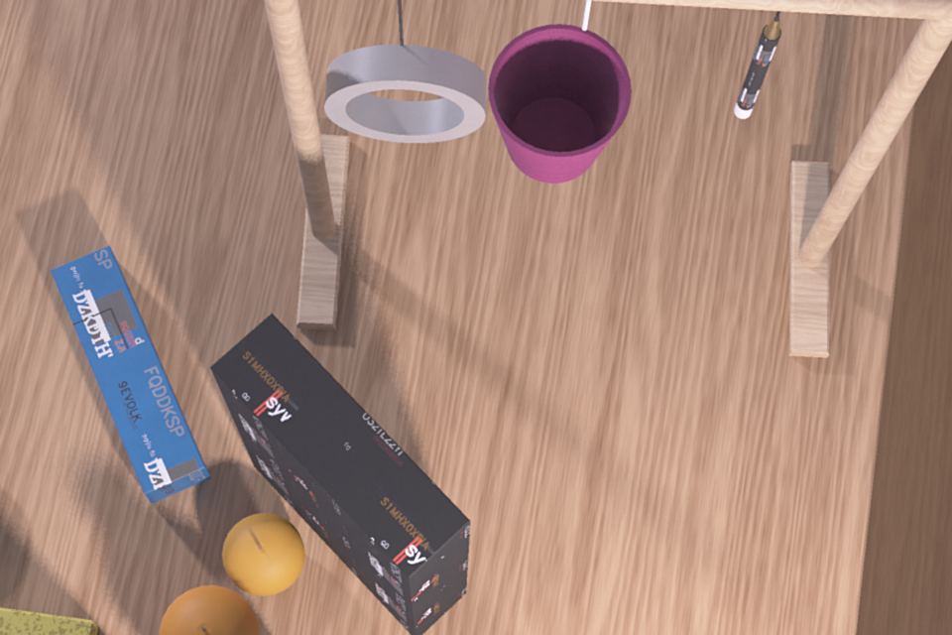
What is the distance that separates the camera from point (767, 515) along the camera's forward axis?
4.939 feet

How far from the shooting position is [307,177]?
1.417 meters

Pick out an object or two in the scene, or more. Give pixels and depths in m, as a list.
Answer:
- marker [758, 68]: 1.204 m
- cup [558, 99]: 1.243 m

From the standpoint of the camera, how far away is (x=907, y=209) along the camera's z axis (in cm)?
256.4

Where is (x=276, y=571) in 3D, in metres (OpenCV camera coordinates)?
(-0.146, 0.185, 1.437)

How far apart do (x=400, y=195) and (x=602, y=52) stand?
0.423 meters

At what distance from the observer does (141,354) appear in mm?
1494

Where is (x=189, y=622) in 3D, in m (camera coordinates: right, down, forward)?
(-0.205, 0.218, 1.410)

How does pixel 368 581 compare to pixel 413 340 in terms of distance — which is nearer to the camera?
pixel 368 581

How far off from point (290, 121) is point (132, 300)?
10.09 inches

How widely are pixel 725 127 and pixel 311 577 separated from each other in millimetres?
491

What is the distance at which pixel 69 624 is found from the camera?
144.8 cm

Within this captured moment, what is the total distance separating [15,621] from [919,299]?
143.4 cm

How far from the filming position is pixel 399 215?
157.0cm

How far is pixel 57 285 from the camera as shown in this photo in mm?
1509

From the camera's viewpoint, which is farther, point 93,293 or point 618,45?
point 618,45

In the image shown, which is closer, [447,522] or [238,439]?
[447,522]

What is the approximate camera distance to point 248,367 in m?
1.228
